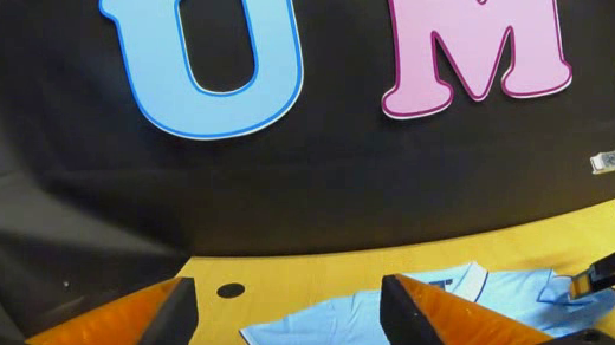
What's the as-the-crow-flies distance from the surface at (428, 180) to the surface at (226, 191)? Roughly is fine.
~365 mm
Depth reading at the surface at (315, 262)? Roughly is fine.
~746 mm
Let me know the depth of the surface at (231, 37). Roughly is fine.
~546 mm
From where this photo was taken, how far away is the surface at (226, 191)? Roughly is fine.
~678 mm
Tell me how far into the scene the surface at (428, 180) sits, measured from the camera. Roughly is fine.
~659 mm
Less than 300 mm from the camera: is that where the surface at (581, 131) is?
no
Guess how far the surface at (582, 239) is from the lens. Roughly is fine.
~597 mm
